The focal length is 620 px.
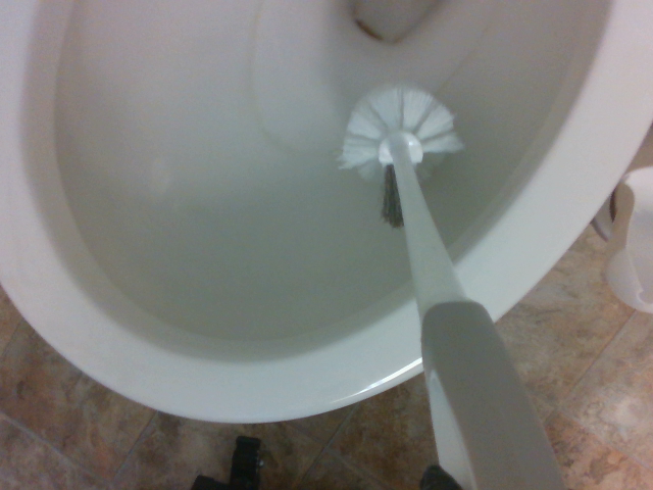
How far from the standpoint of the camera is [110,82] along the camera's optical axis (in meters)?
0.388

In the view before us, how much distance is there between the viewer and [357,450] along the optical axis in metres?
0.758

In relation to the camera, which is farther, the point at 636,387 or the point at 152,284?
the point at 636,387

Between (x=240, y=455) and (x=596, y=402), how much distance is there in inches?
16.94

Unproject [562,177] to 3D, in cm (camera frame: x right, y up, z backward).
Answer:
(12.8, 3.7, -33.4)

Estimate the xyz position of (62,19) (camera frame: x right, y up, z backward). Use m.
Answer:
(-0.142, 0.123, -0.340)

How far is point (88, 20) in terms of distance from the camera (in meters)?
0.363

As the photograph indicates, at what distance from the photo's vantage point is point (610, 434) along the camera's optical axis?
74.1 cm

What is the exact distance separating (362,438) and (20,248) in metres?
0.527

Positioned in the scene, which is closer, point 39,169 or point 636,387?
point 39,169

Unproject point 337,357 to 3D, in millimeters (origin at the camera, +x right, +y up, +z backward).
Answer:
(8, -64, -355)

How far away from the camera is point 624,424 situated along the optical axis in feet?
2.423

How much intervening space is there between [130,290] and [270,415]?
114mm

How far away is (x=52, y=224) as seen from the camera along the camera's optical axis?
342mm

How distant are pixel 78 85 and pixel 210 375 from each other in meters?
0.188

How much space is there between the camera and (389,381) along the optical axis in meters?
0.345

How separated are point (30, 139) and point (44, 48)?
0.049 metres

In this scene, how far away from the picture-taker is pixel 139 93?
0.406 metres

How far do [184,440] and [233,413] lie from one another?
459 millimetres

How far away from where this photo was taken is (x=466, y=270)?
0.350 metres

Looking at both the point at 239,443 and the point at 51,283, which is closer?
the point at 51,283
